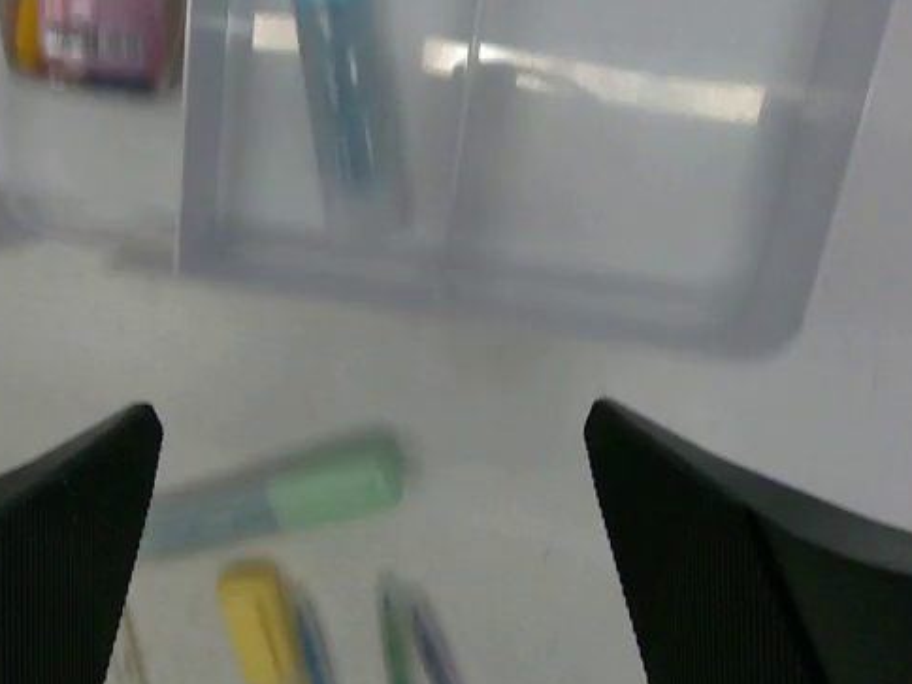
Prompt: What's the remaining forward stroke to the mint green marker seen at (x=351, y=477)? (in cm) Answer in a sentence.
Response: The forward distance from the fingertips along the approach axis to the mint green marker seen at (x=351, y=477) is 3.9 centimeters.

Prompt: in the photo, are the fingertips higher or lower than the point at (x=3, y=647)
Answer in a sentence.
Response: In the photo, the fingertips appear higher than the point at (x=3, y=647).

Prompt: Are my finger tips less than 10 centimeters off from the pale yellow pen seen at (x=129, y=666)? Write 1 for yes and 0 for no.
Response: 0

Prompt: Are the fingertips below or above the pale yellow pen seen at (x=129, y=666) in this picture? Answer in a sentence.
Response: In the picture, the fingertips are above the pale yellow pen seen at (x=129, y=666).

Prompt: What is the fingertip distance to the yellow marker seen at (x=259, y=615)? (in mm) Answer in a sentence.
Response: The straight-line distance between the gripper tips and the yellow marker seen at (x=259, y=615) is 166 millimeters.

